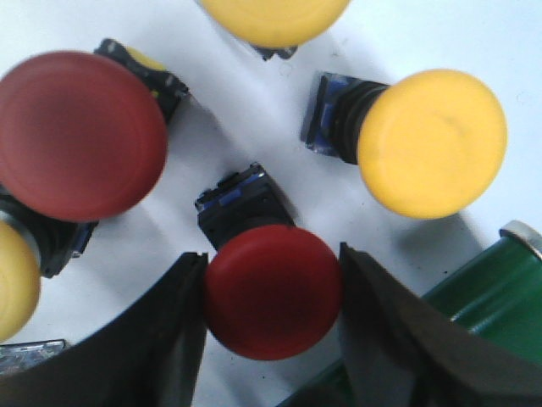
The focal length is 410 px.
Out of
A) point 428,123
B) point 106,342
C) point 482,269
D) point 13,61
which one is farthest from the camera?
point 13,61

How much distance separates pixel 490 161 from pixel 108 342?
0.097 metres

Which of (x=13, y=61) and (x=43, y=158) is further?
(x=13, y=61)

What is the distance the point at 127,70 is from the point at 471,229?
17.0 centimetres

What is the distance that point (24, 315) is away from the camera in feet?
0.337

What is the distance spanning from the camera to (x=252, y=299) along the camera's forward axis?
0.360ft

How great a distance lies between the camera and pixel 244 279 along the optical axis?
4.28 inches

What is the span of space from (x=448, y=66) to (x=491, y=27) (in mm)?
23

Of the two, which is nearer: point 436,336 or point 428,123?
point 436,336

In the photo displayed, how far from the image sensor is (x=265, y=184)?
154 mm

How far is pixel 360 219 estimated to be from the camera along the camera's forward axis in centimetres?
18.9

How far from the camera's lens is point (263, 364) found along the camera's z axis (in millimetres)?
203

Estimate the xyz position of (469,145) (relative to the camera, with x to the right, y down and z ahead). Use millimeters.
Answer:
(50, -10, 105)

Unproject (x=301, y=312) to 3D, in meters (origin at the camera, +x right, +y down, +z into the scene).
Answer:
(0.008, 0.034, 0.112)

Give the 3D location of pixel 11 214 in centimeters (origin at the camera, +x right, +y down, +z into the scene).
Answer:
(-6.9, 0.8, 11.1)

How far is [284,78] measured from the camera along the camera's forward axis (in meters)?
0.168

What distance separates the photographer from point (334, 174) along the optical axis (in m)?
0.182

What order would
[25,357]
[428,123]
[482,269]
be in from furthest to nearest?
[25,357], [482,269], [428,123]

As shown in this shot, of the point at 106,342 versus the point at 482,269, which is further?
the point at 482,269

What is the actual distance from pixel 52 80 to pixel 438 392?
0.092 metres

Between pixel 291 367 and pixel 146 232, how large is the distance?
0.321ft

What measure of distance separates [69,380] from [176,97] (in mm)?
88

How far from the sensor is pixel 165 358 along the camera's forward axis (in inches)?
3.11
